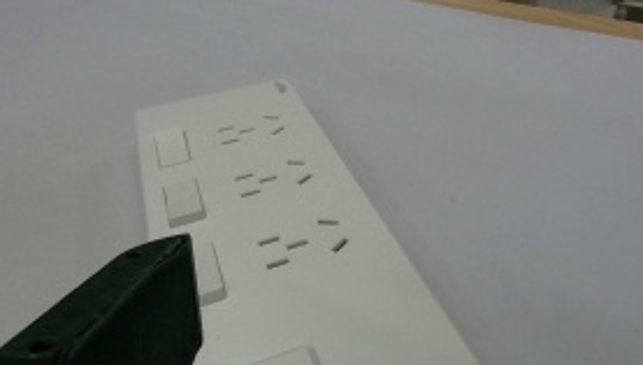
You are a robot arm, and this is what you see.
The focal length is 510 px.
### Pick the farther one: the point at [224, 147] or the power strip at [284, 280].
point at [224, 147]

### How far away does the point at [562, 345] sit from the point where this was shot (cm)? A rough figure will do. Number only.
17

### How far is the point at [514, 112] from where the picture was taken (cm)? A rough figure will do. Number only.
29

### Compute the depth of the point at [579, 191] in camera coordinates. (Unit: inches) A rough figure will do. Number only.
9

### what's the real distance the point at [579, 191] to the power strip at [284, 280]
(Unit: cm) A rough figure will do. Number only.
15

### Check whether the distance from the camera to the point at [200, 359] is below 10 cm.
No.

